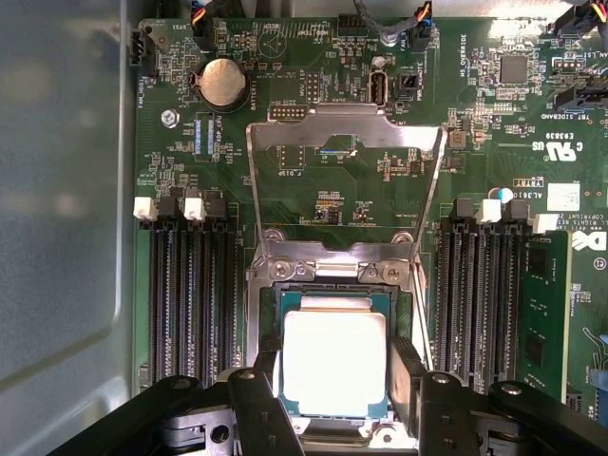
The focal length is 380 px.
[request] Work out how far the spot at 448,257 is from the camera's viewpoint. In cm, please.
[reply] 15.7 centimetres
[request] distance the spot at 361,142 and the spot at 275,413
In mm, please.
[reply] 115 millimetres
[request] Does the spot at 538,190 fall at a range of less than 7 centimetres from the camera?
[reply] no
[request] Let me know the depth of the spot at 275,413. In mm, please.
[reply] 85 millimetres
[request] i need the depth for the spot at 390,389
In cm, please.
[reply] 15.5 centimetres
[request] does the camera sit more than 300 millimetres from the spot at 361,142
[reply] no
